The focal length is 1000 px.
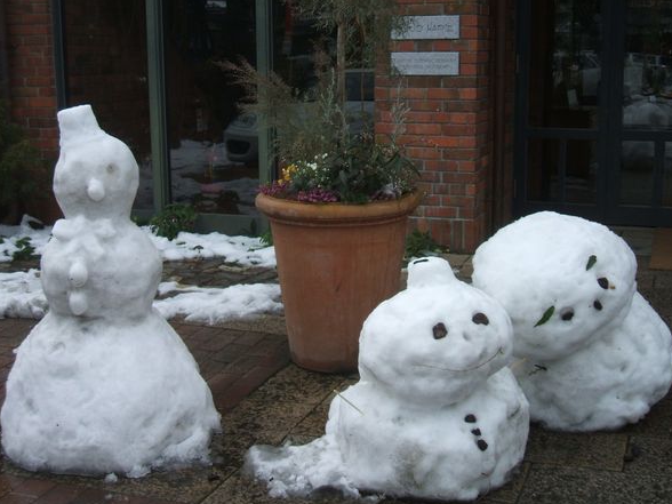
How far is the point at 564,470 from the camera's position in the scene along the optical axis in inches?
155

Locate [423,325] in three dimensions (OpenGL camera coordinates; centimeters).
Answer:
(31, -26, -356)

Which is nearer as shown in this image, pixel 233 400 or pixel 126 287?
pixel 126 287

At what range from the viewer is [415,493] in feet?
12.0

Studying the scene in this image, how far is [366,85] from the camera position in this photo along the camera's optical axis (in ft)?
26.4

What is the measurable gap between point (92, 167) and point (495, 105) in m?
4.63

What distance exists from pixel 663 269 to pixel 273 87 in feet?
10.9

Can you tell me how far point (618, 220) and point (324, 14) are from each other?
4.17 meters

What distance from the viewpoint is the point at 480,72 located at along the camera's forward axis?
291 inches

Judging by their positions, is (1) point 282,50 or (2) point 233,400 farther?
(1) point 282,50

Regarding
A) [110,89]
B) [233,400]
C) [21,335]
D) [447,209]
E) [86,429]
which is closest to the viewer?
[86,429]

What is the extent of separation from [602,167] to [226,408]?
194 inches

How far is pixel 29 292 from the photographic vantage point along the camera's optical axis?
22.1 feet

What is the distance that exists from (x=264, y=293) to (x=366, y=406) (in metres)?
2.91

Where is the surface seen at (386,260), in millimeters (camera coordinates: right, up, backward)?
(259, -41, -5097)

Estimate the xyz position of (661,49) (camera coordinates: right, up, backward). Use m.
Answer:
(2.69, 1.67, -8.27)

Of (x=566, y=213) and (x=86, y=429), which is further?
(x=566, y=213)

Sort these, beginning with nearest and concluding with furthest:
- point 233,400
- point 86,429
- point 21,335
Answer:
point 86,429 < point 233,400 < point 21,335

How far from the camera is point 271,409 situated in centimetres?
463

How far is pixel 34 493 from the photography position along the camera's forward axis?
381cm

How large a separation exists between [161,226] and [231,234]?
61cm

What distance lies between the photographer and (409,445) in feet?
11.9

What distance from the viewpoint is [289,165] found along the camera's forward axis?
5361 mm
